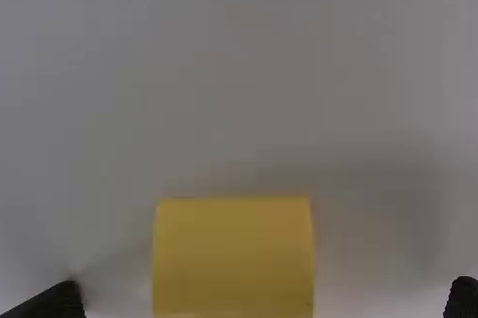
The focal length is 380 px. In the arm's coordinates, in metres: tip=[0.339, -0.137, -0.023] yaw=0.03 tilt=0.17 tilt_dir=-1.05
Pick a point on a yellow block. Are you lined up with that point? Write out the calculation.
Yellow block: pixel (234, 262)
Spot straight below the gripper: (266, 300)
Gap right in the picture ≈ -0.006 m
Gap up in the picture ≈ 0.021 m
Picture right, in the arm's axes = (cos(yaw), sin(yaw)) = (cos(0.03), sin(0.03)) = (1.000, 0.030)
Picture up, in the arm's axes = (-sin(yaw), cos(yaw)) = (-0.030, 1.000)
Move = gap right × picture right + gap up × picture up = -0.006 × (1.000, 0.030) + 0.021 × (-0.030, 1.000) = (-0.007, 0.021) m
Goal = tip + move = (0.339, -0.137) + (-0.007, 0.021) = (0.332, -0.116) m
Length of the move = √((-0.007)² + 0.021²) = 0.022 m
Lined up (within 0.02 m)? 0.022 ≥ 0.02, so no
